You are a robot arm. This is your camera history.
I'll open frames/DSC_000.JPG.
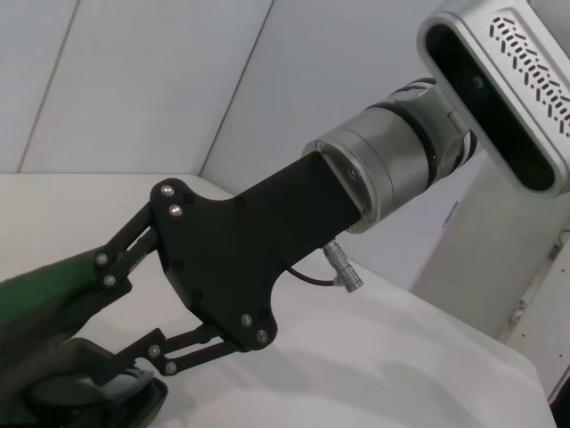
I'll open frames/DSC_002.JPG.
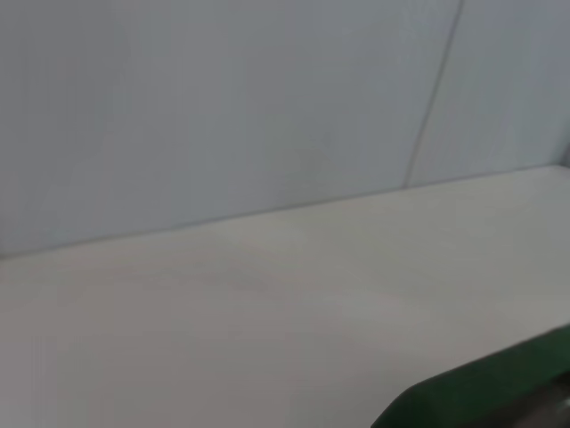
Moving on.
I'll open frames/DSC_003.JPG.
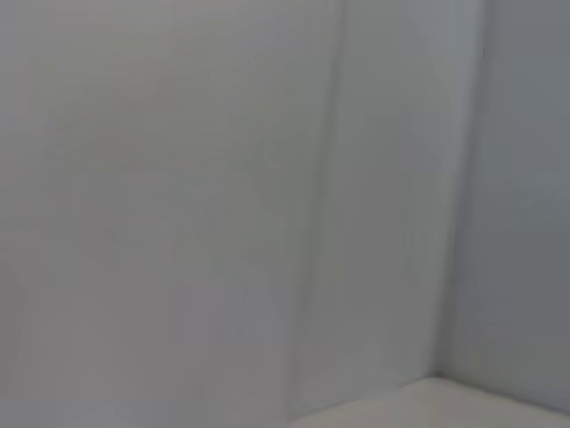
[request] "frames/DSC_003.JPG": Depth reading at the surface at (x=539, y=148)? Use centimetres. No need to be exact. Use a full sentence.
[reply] The depth at the surface at (x=539, y=148) is 85cm.
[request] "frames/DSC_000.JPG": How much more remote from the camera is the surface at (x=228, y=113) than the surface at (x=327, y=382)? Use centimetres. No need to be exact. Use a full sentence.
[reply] Subtracting the depth of the surface at (x=327, y=382) from that of the surface at (x=228, y=113) gives 44cm.
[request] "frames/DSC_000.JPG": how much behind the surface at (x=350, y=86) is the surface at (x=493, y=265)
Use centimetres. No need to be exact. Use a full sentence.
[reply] The difference in camera distance, the surface at (x=493, y=265) minus the surface at (x=350, y=86), is 95cm.
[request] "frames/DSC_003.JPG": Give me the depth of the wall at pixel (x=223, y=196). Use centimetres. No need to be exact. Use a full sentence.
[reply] The wall at pixel (x=223, y=196) has a depth from the camera of 49cm.
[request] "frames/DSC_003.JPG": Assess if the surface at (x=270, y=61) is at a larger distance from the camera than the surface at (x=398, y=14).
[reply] No.
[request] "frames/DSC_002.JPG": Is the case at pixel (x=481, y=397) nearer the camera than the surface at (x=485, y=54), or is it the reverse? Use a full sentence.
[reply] Comparing how far the case at pixel (x=481, y=397) and the surface at (x=485, y=54) are from the camera, the nearer is the case at pixel (x=481, y=397).
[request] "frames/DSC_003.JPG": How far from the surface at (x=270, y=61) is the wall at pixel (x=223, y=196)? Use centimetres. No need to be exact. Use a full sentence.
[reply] The actual distance between the wall at pixel (x=223, y=196) and the surface at (x=270, y=61) is close to 14cm.
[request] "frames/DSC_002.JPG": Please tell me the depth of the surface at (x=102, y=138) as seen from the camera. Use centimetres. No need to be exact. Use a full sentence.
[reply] Along the camera's viewing axis, the surface at (x=102, y=138) is 33cm out.
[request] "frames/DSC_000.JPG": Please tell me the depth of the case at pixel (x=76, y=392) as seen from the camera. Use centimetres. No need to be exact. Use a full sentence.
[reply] From the lens, the case at pixel (x=76, y=392) is about 26cm away.
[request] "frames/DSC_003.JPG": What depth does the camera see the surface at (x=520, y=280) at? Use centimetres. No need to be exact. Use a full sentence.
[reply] Along the camera's viewing axis, the surface at (x=520, y=280) is 85cm out.
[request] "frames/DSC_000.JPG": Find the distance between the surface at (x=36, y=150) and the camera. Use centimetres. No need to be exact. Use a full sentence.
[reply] The depth of the surface at (x=36, y=150) is 55cm.
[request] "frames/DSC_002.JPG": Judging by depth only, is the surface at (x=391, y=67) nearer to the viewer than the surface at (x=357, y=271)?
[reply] No.
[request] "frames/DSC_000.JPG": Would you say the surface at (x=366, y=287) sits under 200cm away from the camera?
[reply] Yes.
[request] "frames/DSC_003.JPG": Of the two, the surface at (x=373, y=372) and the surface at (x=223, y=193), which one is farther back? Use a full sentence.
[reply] Comparing the surface at (x=373, y=372) with the surface at (x=223, y=193), the object at greater depth is the surface at (x=373, y=372).
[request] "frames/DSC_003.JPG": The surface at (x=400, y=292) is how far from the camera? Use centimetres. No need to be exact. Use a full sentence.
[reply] The distance between the lens and the surface at (x=400, y=292) is 73cm.
